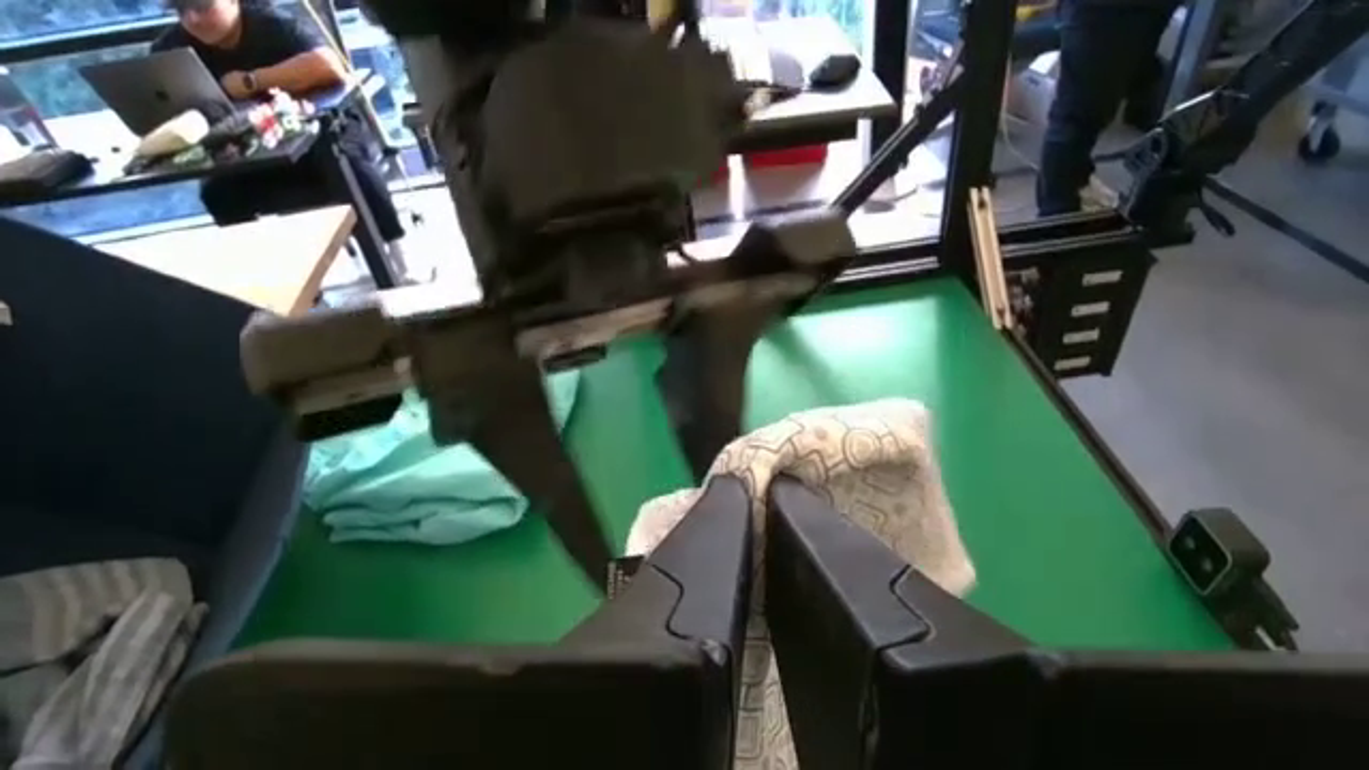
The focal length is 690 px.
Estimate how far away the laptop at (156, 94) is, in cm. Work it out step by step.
Real span ≈ 14.9 cm
Edges: (149, 54), (162, 123)
Span in the image = √((162 - 149)² + (123 - 54)²) = 70 px
Distance from the camera = focal length × real span / span in the image = 690 × 14.9 / 70 = 146.9 cm
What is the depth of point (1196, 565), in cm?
46.6
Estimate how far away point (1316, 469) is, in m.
1.403
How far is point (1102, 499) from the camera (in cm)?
54.7
